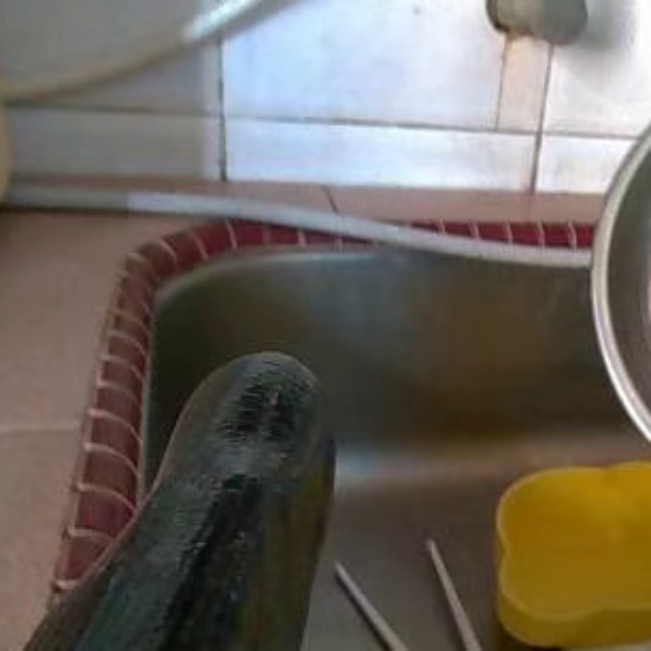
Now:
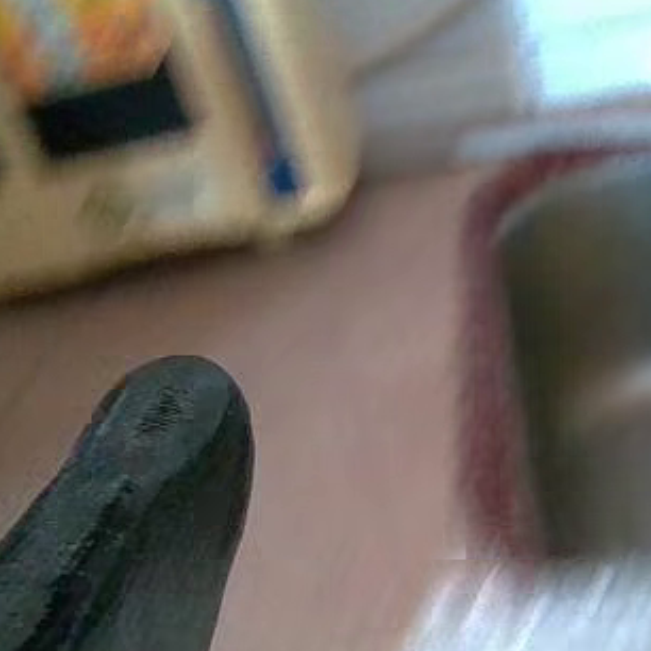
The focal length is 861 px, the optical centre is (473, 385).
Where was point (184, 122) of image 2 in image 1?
out of view
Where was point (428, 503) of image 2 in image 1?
[29, 579]
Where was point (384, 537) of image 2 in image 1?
out of view
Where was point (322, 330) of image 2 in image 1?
out of view
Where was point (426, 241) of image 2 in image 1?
[76, 286]
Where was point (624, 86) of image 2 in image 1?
[315, 178]
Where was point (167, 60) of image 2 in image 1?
out of view
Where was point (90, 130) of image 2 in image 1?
out of view
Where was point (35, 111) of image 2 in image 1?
out of view
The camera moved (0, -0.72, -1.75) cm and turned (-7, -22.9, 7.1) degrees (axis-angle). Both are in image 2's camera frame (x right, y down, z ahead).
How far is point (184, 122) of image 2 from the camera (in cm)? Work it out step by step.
Same point in image 1: out of view, so can't triangulate
Estimated depth ≈ 35.8 cm
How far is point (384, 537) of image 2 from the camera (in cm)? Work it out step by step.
Same point in image 1: out of view, so can't triangulate
Estimated depth ≈ 23.6 cm
